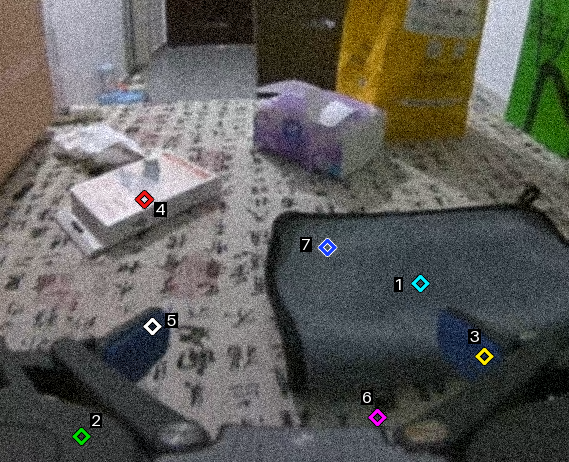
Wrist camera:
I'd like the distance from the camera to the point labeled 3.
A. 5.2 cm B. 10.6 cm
B. 10.6 cm
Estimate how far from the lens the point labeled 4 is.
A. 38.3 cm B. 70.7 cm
A. 38.3 cm
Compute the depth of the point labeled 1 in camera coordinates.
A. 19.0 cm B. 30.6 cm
B. 30.6 cm
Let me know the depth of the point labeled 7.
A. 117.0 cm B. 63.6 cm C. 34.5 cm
C. 34.5 cm
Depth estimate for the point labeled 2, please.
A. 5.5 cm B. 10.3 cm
A. 5.5 cm
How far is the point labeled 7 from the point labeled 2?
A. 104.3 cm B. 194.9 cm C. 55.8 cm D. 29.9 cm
D. 29.9 cm
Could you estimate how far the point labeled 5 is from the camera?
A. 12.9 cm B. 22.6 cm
A. 12.9 cm
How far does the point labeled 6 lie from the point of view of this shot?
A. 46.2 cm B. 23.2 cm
B. 23.2 cm
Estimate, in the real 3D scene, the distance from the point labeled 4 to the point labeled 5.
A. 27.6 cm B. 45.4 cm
A. 27.6 cm
